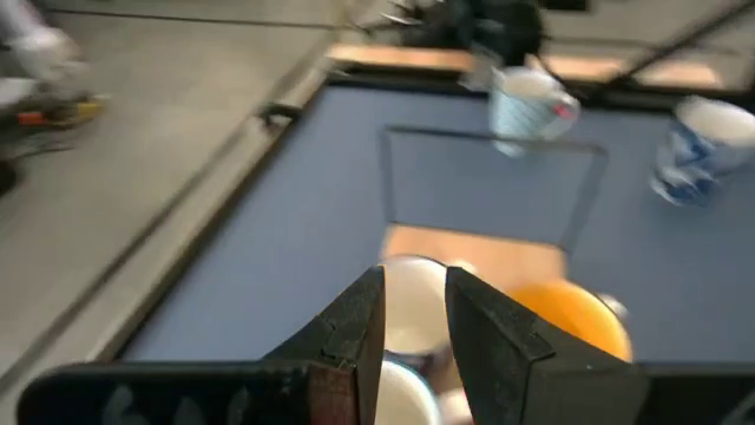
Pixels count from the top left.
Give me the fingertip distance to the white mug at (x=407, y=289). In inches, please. 7.6 in
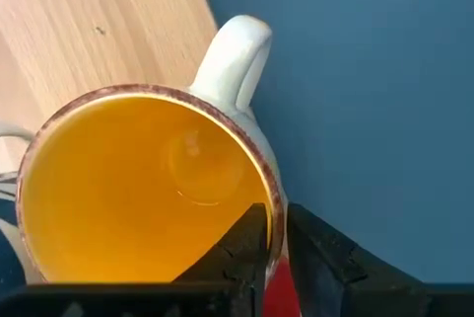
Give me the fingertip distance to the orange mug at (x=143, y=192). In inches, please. 2.6 in
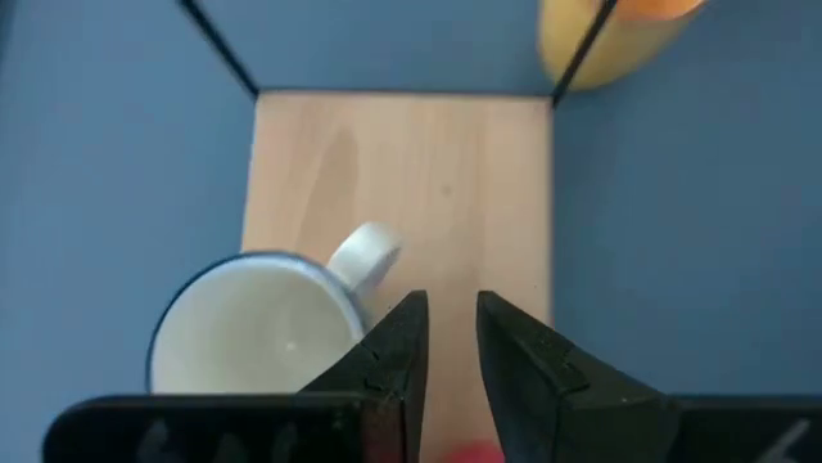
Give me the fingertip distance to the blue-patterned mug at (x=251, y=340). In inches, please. 3.8 in
